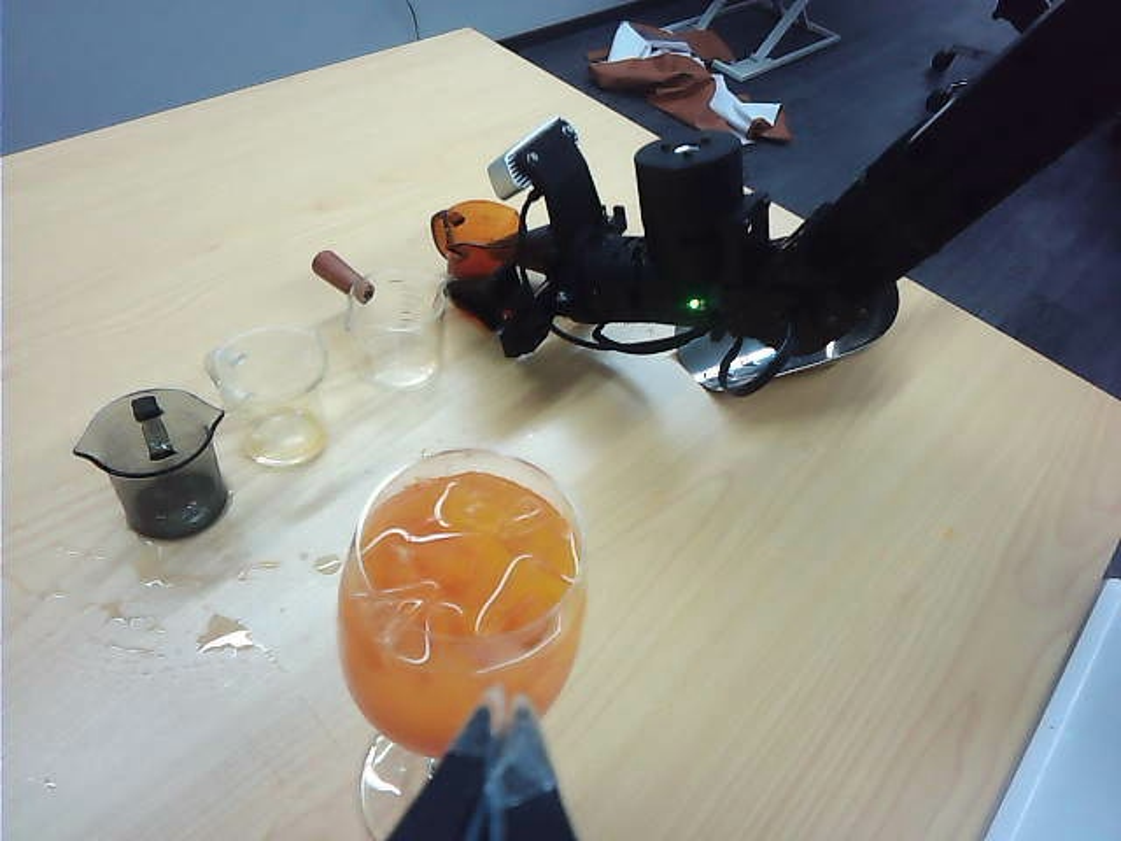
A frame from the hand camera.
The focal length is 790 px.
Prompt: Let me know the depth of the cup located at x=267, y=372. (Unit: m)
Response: From where the picture was taken, the cup located at x=267, y=372 is about 0.48 meters away.

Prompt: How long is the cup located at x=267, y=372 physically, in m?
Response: Physically, the cup located at x=267, y=372 is about 0.08 meters in length.

